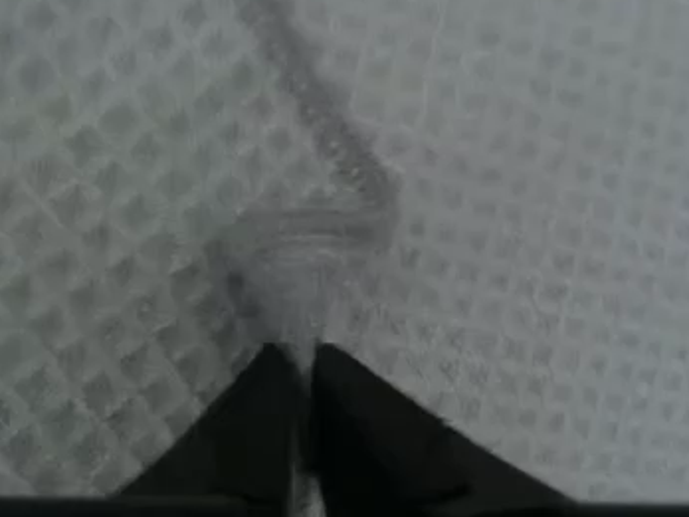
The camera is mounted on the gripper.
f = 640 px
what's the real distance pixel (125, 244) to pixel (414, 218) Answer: Estimated: 2.2 inches.
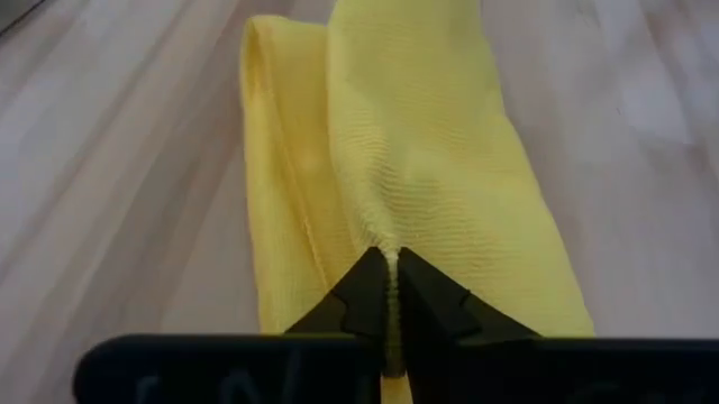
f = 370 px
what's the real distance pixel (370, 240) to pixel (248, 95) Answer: Estimated: 3.2 inches.
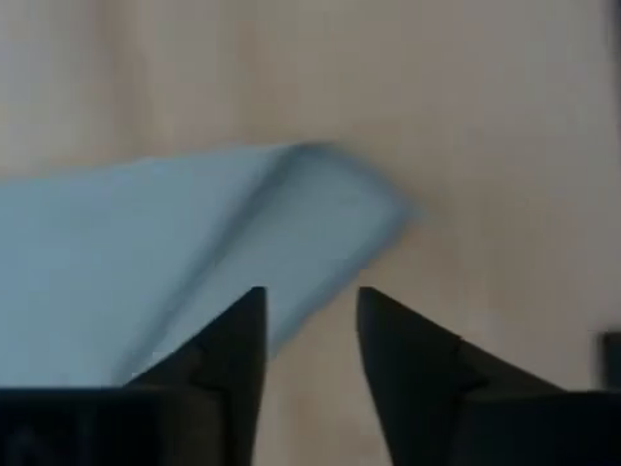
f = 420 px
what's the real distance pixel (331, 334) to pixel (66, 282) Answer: Estimated: 5.4 inches.
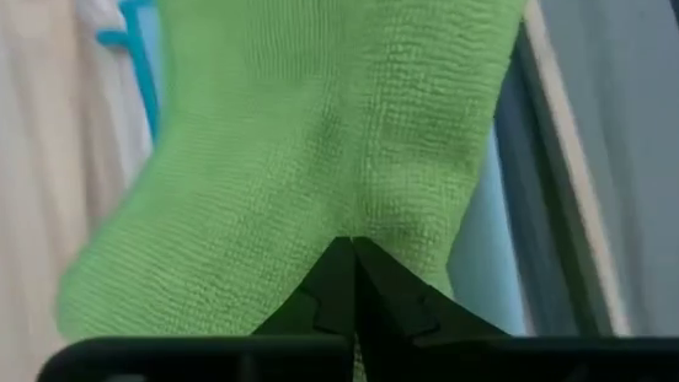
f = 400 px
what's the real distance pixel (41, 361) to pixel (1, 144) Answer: Estimated: 3.7 inches.
